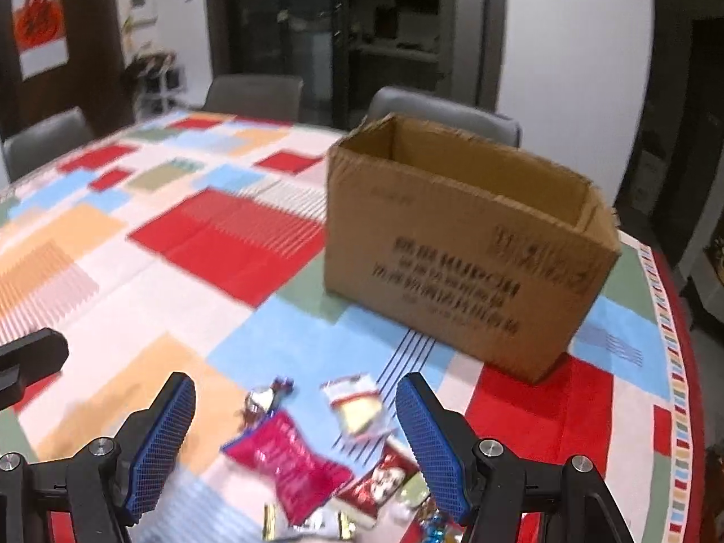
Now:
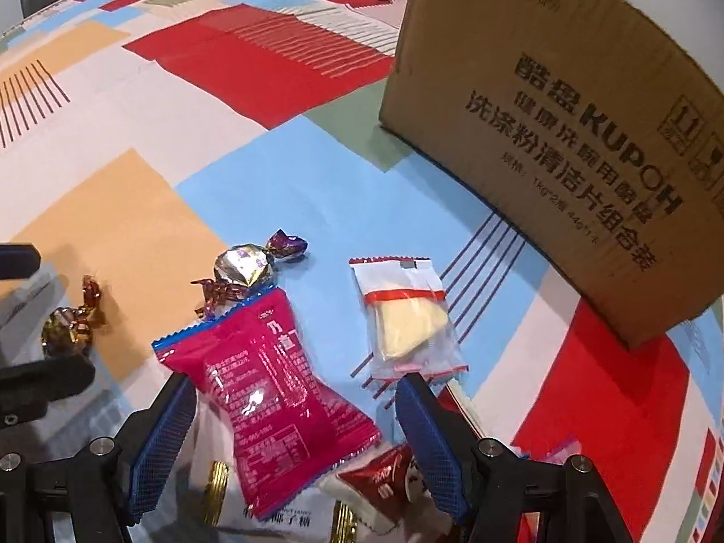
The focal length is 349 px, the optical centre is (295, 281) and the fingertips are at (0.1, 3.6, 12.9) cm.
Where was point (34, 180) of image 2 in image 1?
[94, 355]
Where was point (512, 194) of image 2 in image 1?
[416, 316]
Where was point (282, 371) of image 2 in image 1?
[294, 447]
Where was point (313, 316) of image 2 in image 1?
[304, 420]
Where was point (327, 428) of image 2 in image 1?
[324, 473]
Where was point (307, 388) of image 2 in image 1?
[309, 454]
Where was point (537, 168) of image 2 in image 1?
[424, 299]
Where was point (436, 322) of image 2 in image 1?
[375, 409]
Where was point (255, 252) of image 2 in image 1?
[266, 390]
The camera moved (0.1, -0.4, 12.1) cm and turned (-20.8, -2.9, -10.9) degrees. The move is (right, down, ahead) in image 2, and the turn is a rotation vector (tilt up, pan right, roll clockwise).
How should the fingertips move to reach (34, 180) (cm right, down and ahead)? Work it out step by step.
Same point in image 1: (94, 355)
Lens distortion: too large to triangulate
Depth ≈ 18.7 cm
Right of the camera ≈ -18.4 cm
Down from the camera ≈ -7.1 cm
From the fingertips = (right, down, depth) - fingertips = (-18.4, -7.1, 18.7) - (0.1, 3.6, 12.9) = (-18.5, -10.7, 5.8) cm
Between the fingers? no
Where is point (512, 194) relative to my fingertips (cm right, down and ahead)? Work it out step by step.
Same point in image 1: (416, 316)
Lens distortion: too large to triangulate
Depth ≈ 16.5 cm
Right of the camera ≈ 12.3 cm
Down from the camera ≈ -5.0 cm
From the fingertips = (right, down, depth) - fingertips = (12.3, -5.0, 16.5) - (0.1, 3.6, 12.9) = (12.2, -8.6, 3.6) cm
Between the fingers? no
